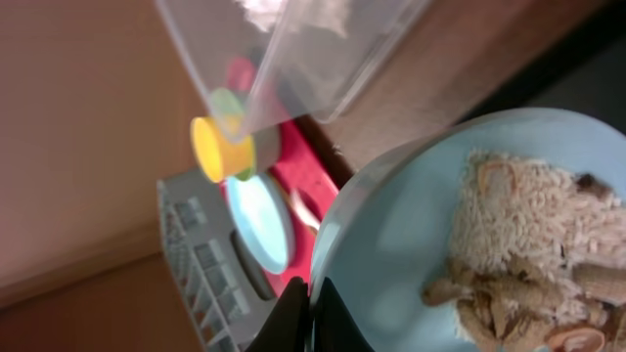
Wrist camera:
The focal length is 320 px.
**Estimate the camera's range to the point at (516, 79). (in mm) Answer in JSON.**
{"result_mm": 170}

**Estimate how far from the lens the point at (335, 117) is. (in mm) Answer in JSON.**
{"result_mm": 299}

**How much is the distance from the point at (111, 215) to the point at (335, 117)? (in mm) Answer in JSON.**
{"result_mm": 930}

